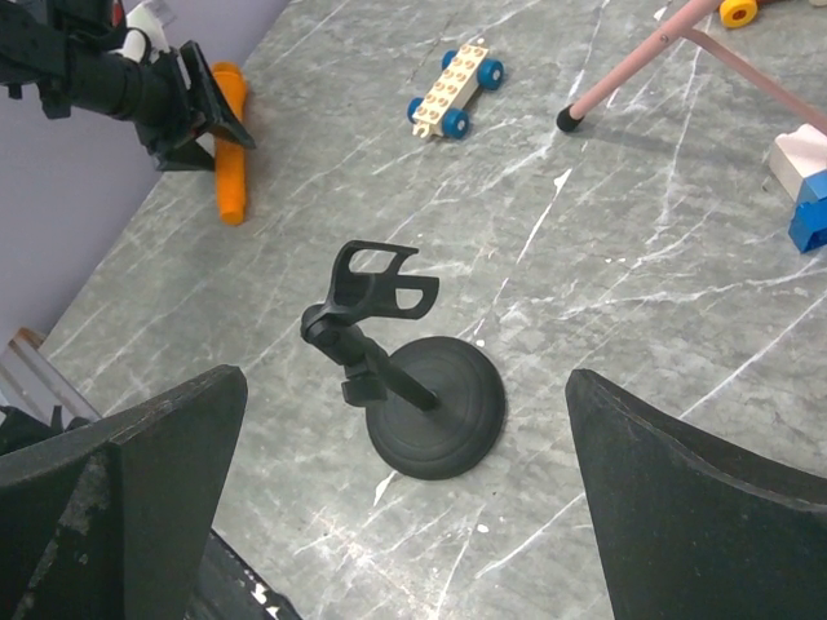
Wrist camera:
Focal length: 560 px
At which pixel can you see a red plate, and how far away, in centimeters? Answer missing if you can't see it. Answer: missing
To grab the stand at (x=434, y=407), do I steer left or right? Answer missing if you can't see it. Answer: right
